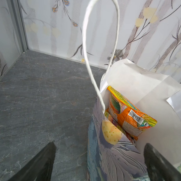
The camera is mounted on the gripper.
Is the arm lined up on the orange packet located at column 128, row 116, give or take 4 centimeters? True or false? false
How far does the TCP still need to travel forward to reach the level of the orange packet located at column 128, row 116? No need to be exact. 5 inches
